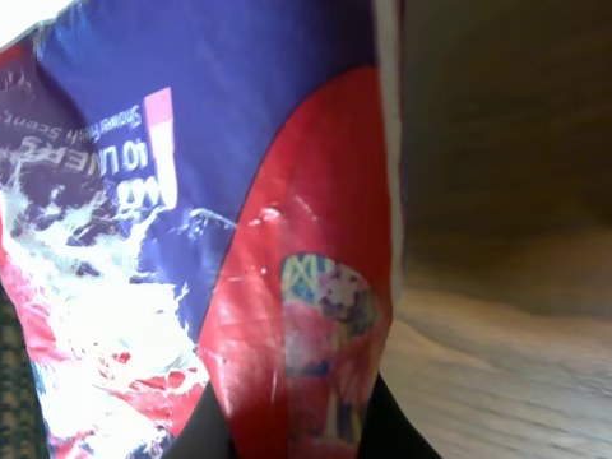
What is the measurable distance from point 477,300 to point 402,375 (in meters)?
0.049

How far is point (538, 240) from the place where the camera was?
0.130 metres

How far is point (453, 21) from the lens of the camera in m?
0.154

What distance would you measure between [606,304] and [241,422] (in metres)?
0.107

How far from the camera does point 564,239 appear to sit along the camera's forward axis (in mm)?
125

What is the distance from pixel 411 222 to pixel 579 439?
0.086 meters

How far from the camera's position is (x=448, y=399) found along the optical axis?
156 mm

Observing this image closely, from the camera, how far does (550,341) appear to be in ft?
0.419

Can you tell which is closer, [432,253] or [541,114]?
[541,114]

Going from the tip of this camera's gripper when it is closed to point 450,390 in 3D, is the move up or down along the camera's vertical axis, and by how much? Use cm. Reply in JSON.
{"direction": "down", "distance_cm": 2.5}

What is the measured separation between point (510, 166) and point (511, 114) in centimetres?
1.7

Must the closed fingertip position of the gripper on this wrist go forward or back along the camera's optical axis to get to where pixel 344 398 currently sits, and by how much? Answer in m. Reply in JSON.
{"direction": "back", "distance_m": 0.035}

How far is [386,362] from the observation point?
0.179m

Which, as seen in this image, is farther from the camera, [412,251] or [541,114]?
[412,251]

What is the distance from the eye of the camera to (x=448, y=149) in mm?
156

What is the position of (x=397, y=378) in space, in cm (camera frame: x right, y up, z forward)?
(3.8, -6.2, 17.5)

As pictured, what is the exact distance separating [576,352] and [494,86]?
0.087 m

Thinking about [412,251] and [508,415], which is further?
[412,251]

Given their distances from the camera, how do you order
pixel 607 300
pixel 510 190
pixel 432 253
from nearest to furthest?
pixel 607 300, pixel 510 190, pixel 432 253

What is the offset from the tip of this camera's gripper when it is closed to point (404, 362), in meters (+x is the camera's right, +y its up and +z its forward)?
(0.046, -0.020, 0.077)

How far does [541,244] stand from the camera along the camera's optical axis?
0.130m

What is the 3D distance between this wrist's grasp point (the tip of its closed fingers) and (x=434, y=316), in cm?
8.5

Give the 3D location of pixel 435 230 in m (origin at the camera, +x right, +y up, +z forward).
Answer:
(0.049, 0.000, 0.161)

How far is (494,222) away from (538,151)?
2.6 cm

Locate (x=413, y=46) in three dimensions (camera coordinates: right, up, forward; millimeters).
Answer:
(43, 74, 169)

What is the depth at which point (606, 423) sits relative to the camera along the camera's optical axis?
11.6 cm

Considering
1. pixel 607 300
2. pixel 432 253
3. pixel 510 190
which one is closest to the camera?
pixel 607 300
